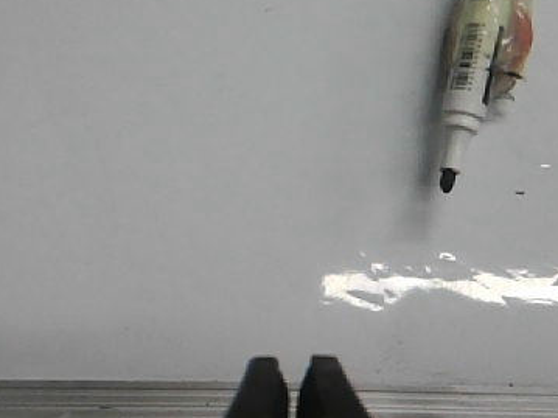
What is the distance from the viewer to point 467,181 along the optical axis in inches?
10.64

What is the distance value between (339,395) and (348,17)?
20.1 cm

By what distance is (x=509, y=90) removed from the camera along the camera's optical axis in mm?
267

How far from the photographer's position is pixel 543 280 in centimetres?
26.8

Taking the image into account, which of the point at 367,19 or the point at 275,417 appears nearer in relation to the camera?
the point at 275,417

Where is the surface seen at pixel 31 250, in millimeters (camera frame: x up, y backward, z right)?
(-14, -262, -84)

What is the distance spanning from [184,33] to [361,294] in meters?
0.112

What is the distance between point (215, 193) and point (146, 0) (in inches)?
2.94

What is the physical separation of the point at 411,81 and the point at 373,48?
0.018 metres

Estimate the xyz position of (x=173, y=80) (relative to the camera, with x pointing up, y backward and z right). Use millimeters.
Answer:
(46, -272, -38)

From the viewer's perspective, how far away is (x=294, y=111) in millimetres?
272

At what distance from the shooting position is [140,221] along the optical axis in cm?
26.5

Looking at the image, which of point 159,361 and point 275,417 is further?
point 159,361

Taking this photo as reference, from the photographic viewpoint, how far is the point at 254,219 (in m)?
0.267

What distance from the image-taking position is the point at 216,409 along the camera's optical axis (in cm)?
25.5

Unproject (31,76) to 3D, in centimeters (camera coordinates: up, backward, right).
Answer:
(4.6, -27.1, -8.7)

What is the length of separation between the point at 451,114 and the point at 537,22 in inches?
2.38

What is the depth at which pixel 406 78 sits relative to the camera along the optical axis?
10.80 inches

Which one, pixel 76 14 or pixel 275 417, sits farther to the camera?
pixel 76 14

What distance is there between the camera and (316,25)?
277 millimetres

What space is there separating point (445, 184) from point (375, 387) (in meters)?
0.073
